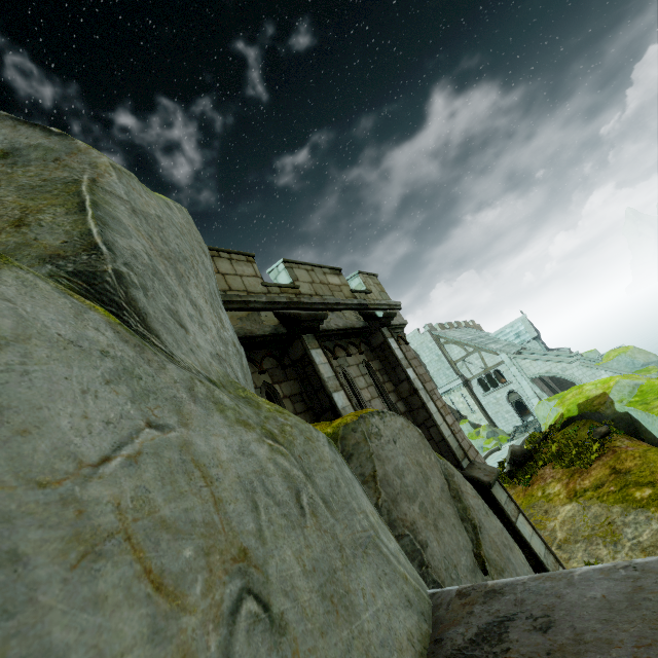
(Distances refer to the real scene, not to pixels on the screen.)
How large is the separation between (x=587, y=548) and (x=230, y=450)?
1361cm

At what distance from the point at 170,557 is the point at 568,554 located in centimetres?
1409

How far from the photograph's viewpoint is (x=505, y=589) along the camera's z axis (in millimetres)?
1736

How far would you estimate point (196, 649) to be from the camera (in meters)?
0.85

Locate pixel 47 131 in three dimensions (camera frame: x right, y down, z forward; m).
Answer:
(-2.25, -1.58, 2.63)

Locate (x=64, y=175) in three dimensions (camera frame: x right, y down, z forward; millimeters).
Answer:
(-1845, -1071, 2293)

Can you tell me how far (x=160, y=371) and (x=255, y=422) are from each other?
0.58 meters

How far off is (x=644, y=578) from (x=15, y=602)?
211 cm

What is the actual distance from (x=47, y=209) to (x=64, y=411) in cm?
157

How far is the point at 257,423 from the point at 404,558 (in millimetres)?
1433

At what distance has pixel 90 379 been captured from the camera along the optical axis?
115 centimetres

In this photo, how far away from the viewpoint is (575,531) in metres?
11.0

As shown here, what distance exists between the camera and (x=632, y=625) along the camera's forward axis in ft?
3.93

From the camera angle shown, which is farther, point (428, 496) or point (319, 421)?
point (319, 421)

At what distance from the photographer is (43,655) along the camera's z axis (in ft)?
2.08

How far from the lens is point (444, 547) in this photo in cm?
377

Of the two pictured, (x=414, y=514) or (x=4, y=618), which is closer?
(x=4, y=618)

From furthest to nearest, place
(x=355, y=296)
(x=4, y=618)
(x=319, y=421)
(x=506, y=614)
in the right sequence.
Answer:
(x=355, y=296)
(x=319, y=421)
(x=506, y=614)
(x=4, y=618)

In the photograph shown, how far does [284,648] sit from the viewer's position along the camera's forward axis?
1.04 meters

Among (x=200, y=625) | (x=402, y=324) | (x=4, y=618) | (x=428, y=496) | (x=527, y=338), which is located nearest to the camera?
(x=4, y=618)

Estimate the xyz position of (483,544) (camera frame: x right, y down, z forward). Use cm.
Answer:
(200, 278, 425)

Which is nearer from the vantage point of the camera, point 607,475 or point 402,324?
point 402,324

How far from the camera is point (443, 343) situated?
125ft
